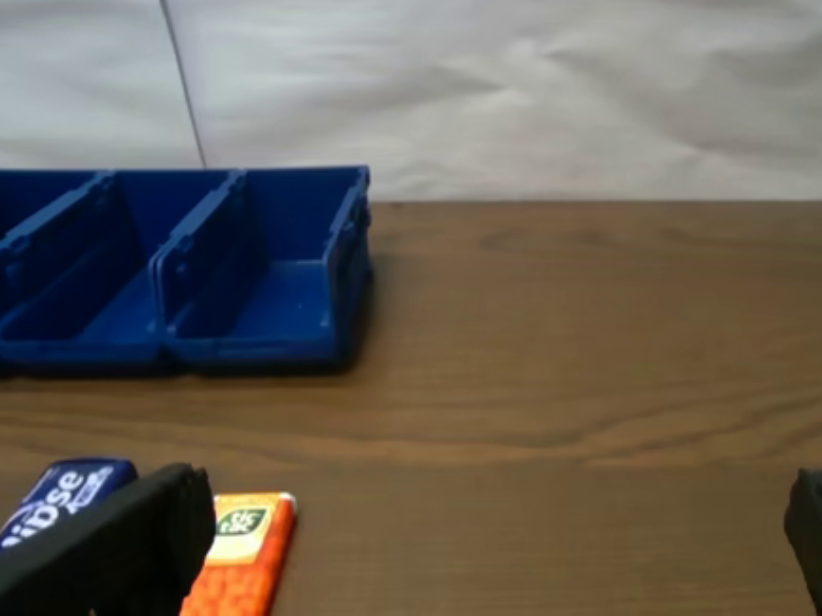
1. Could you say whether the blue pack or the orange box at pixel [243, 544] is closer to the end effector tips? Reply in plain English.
My pick is the orange box.
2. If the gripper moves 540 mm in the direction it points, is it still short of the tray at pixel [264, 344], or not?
no
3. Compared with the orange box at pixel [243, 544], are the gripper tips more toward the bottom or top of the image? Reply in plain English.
The gripper tips are nearer the top of the image than the orange box at pixel [243, 544].
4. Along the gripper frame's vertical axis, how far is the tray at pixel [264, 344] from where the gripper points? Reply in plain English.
In gripper coordinates, the vertical correction needed to align with the tray at pixel [264, 344] is 131 mm down.
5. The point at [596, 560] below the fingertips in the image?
Yes.
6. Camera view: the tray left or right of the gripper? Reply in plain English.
I'd say left.
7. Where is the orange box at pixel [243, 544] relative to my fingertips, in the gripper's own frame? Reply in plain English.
It's 114 mm to the left, 149 mm down and 102 mm forward.
